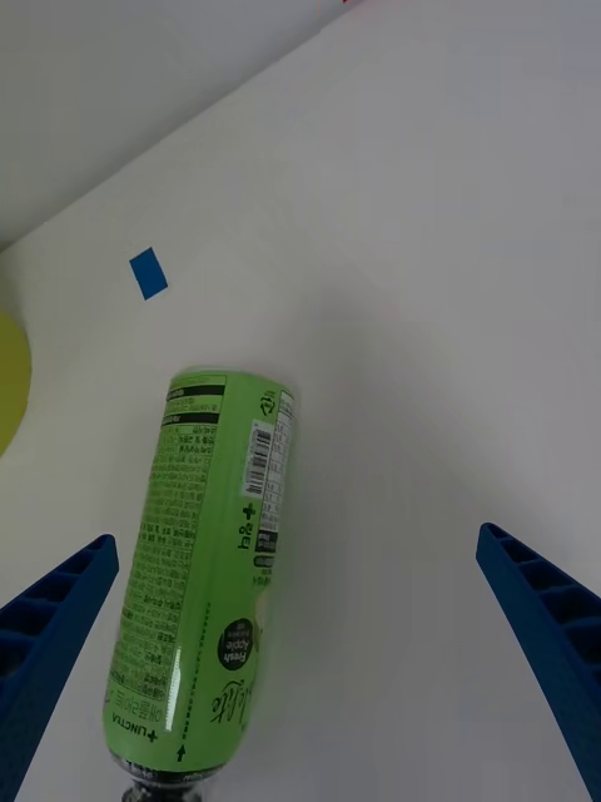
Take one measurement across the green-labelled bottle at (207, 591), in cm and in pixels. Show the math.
Physical span ≈ 6.0 cm
Edges: (129, 577), (265, 602)
Span in pixels = √((265 - 129)² + (602 - 577)²) = 138 px
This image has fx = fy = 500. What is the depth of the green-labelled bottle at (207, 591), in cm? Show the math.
Depth = focal length · physical span / span in pixels = 500 · 6.0 / 138 = 21.7 cm
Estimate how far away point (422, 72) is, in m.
0.318
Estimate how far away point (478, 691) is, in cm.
21.1
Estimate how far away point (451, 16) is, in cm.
32.5
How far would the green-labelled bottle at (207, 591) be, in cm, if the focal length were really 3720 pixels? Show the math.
Depth = focal length · physical span / span in pixels = 3720 · 6.0 / 138 = 161.7 cm
